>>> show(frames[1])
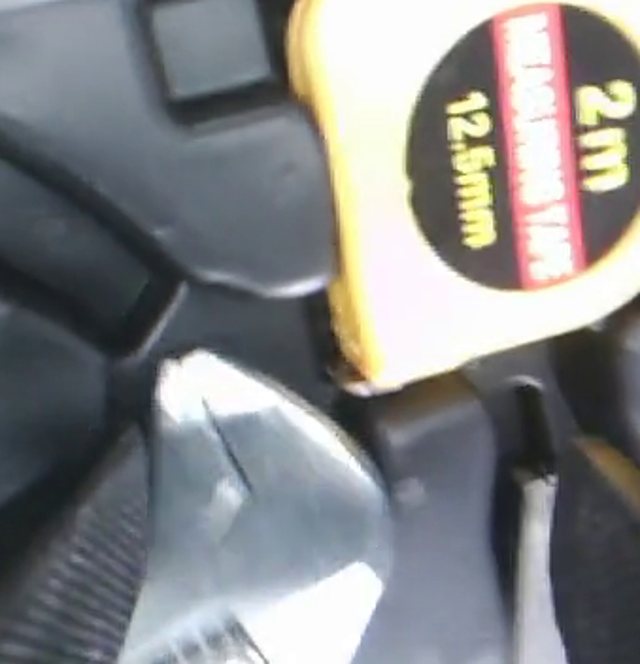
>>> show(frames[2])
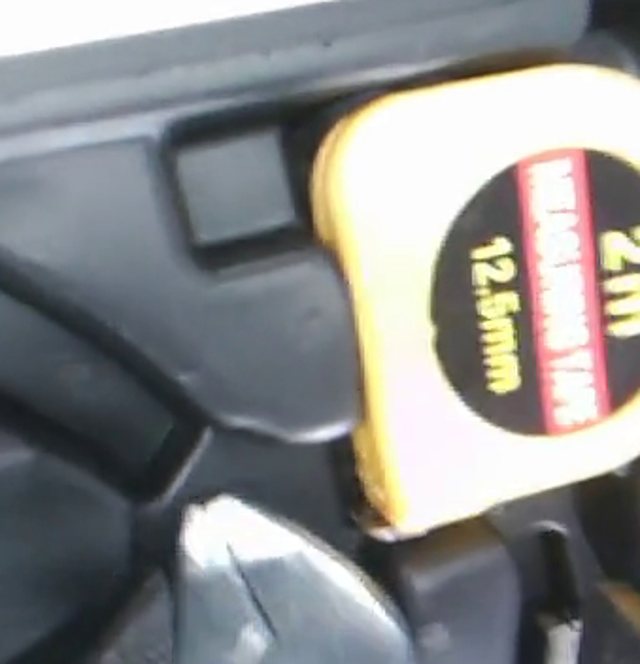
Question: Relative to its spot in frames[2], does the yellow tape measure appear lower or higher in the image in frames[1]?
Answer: higher

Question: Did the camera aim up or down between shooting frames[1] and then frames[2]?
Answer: up

